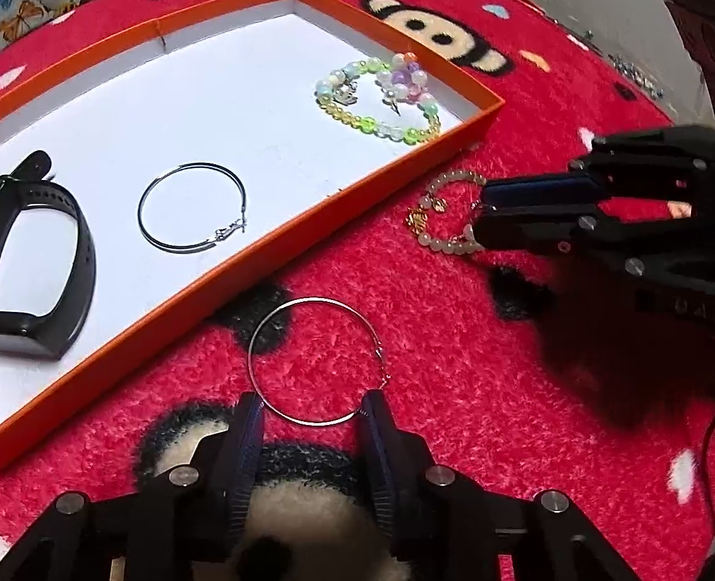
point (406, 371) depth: 14.3 centimetres
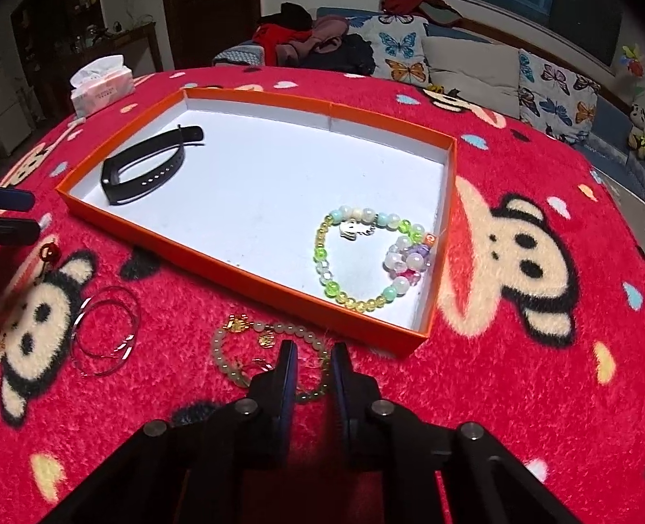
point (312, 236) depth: 18.6 centimetres
